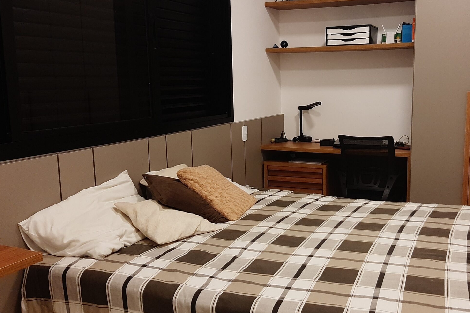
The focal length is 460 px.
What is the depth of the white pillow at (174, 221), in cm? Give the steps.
Opposite edges: (115, 203), (205, 232)
Real size ~ 48.3 cm
Apparent size = sqrt((205 - 115)**2 + (232 - 203)**2) = 95 px
Distance = focal length * real size / apparent size = 460 * 48.3 / 95 = 233.9 cm
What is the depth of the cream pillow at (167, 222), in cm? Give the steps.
Opposite edges: (114, 203), (202, 233)
Real size ~ 47.6 cm
Apparent size = sqrt((202 - 114)**2 + (233 - 203)**2) = 93 px
Distance = focal length * real size / apparent size = 460 * 47.6 / 93 = 235.4 cm
